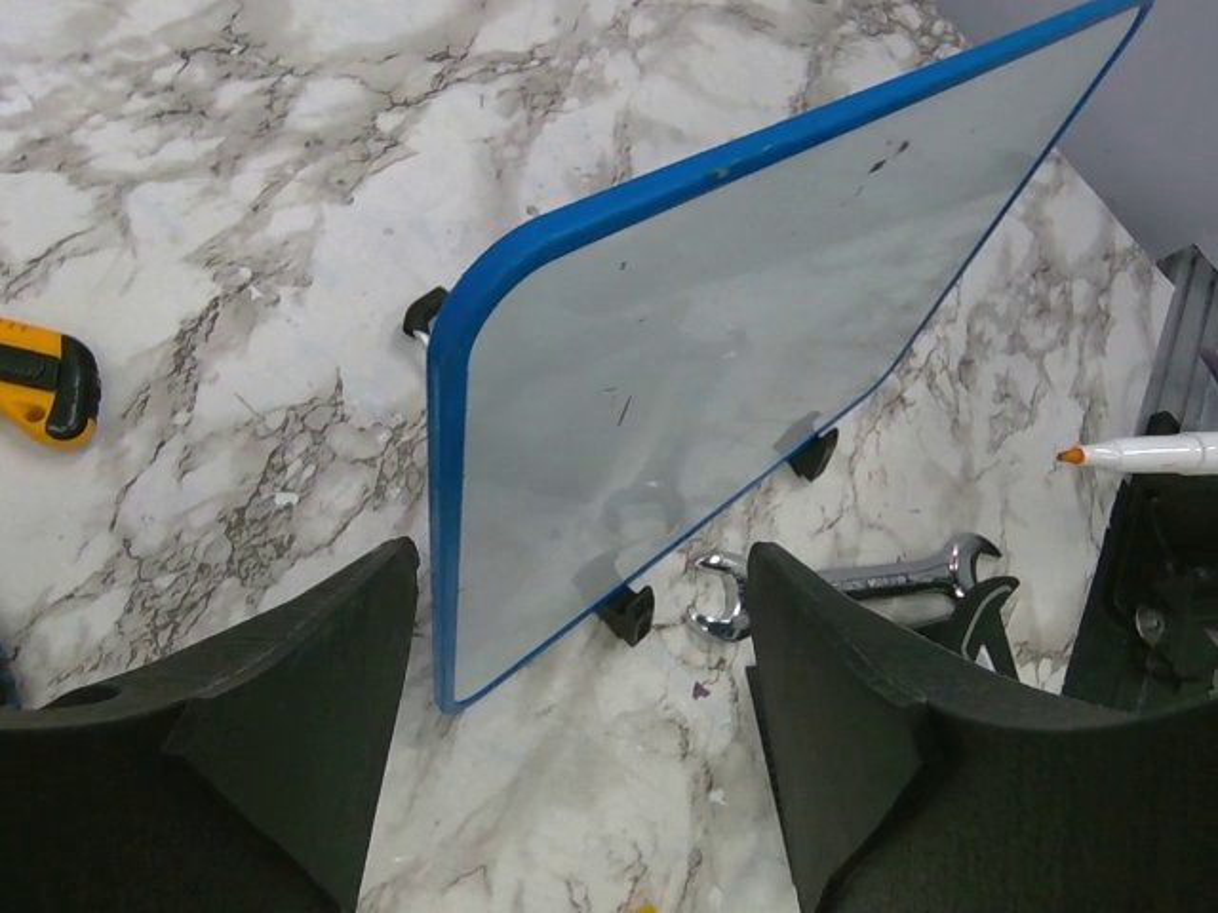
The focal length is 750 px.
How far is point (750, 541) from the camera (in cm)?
37.7
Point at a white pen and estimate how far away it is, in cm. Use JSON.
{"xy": [1186, 455], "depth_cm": 16.9}
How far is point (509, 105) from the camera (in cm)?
38.4
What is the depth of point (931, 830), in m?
0.07
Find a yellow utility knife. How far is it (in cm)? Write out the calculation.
Pixel: (48, 369)
Edge pixels: (50, 330), (50, 446)
Size in the image = 446 - 330 = 116 px
Actual size ≈ 4.0 cm
Depth = focal length · actual size / size in the image = 750 · 4.0 / 116 = 25.9 cm
